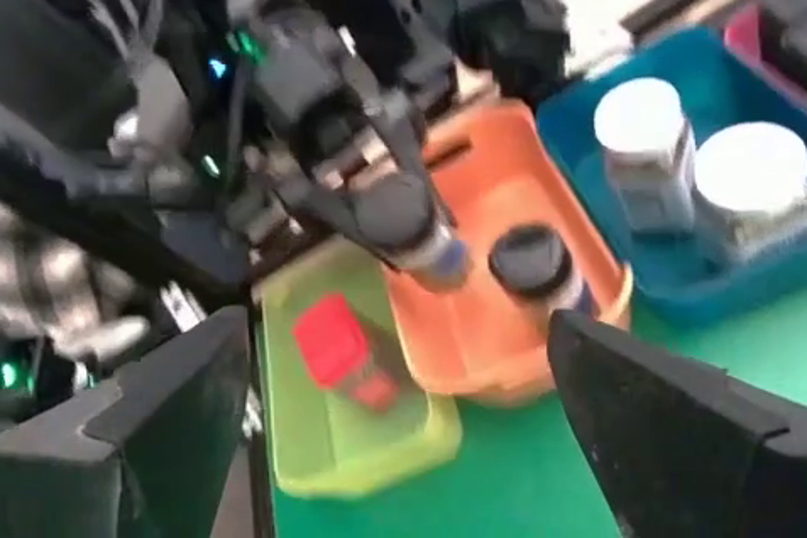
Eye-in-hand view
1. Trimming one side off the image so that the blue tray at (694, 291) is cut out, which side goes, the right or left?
right
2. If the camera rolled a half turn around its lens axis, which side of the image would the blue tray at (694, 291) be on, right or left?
left
